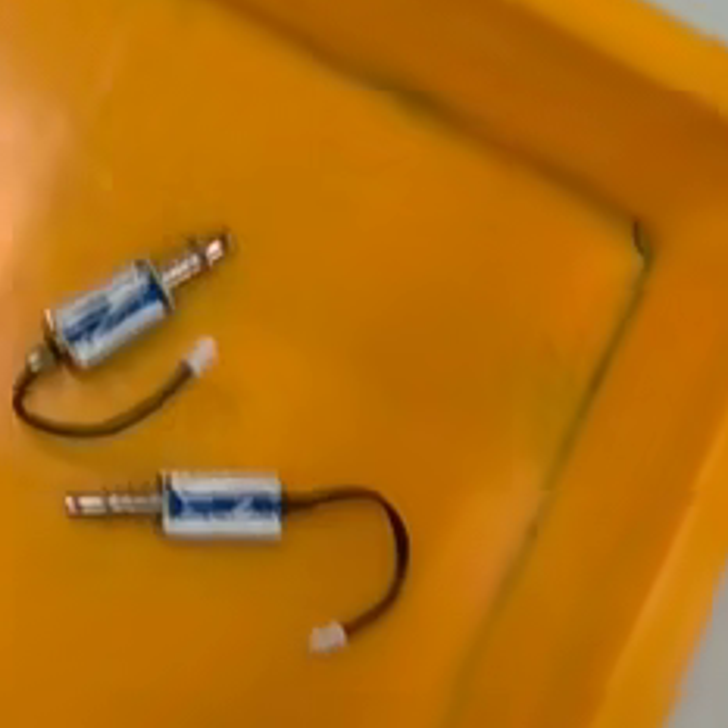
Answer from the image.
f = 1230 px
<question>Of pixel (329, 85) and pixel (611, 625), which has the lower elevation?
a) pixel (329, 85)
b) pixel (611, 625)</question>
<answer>a) pixel (329, 85)</answer>
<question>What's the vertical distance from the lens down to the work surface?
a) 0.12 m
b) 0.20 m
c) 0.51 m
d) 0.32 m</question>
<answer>d) 0.32 m</answer>
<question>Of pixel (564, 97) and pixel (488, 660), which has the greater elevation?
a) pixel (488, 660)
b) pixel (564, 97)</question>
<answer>b) pixel (564, 97)</answer>
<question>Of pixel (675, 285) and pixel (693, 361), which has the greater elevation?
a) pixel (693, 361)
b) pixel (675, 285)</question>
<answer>a) pixel (693, 361)</answer>
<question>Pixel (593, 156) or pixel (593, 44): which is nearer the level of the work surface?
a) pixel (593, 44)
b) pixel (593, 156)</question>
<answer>b) pixel (593, 156)</answer>
